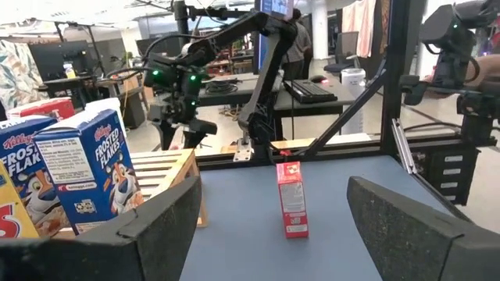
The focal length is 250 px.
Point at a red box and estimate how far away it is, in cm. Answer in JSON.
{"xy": [291, 187], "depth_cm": 41.2}
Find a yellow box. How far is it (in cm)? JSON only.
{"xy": [16, 225], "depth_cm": 17.3}
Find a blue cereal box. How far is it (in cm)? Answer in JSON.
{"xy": [80, 144], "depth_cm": 21.2}
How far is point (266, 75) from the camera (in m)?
0.68
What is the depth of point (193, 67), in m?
0.58
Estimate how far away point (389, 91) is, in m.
0.64
